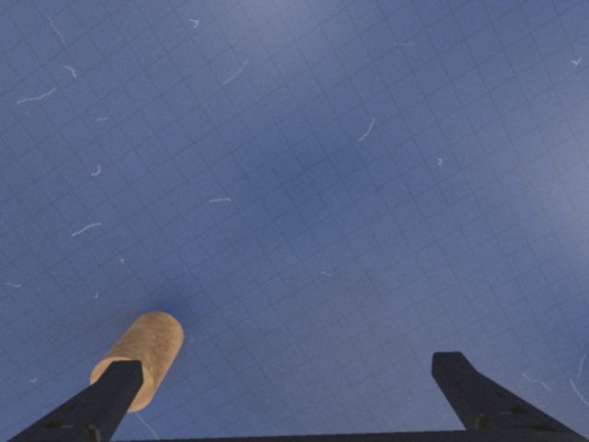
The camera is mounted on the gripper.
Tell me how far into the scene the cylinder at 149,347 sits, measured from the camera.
19.6 centimetres

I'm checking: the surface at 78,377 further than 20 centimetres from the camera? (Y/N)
Y

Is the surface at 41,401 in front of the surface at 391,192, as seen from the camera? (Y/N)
N

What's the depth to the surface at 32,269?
22.4 centimetres

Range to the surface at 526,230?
21.4 centimetres

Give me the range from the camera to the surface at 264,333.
23.3 centimetres

